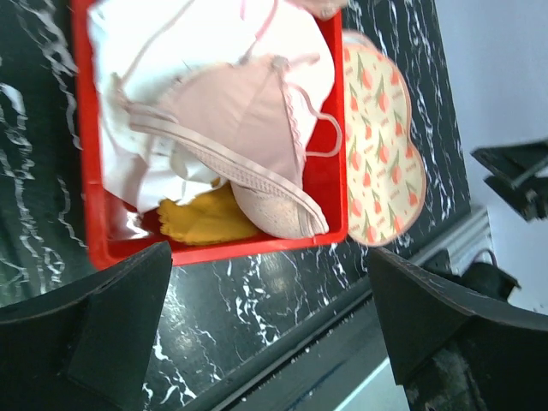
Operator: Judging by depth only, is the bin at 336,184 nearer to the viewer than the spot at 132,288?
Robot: No.
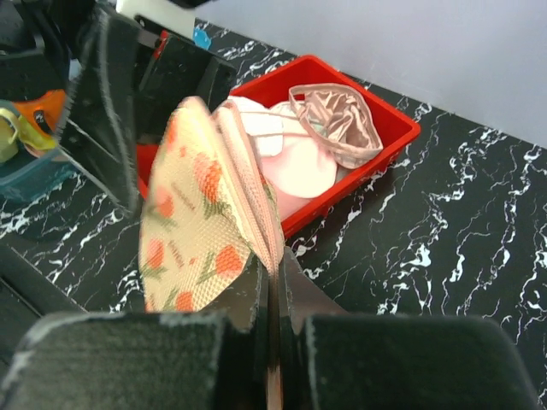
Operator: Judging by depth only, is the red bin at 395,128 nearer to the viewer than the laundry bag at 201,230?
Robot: No.
